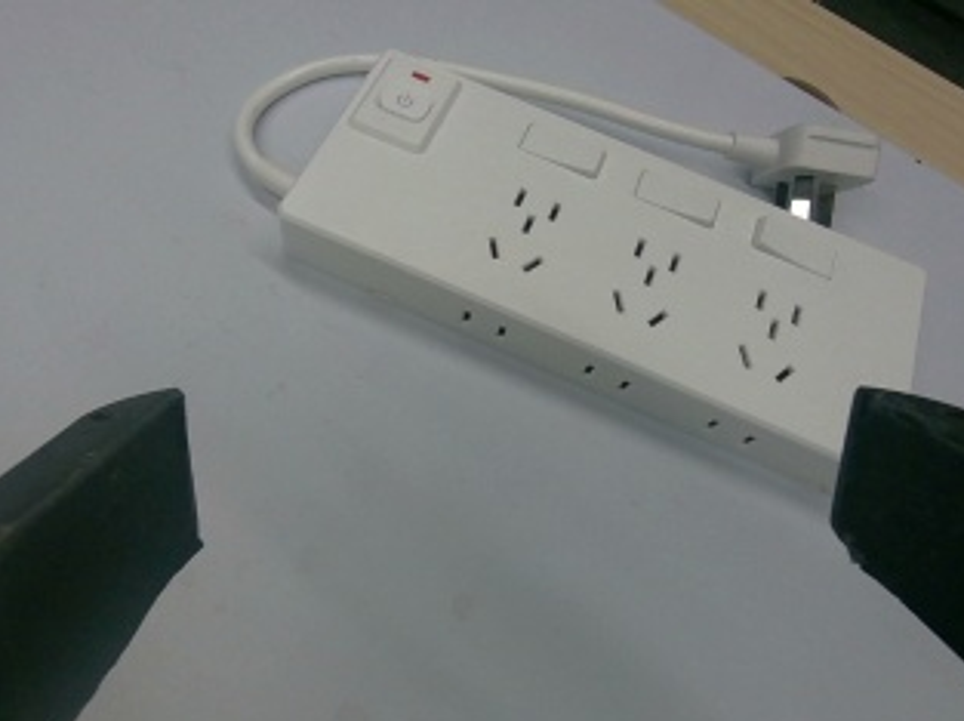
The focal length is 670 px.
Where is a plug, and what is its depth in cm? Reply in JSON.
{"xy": [823, 161], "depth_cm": 24.2}
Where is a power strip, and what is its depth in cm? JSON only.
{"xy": [562, 244], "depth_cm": 22.3}
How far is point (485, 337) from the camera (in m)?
0.23
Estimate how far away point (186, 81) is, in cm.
26.5
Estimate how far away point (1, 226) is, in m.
0.23
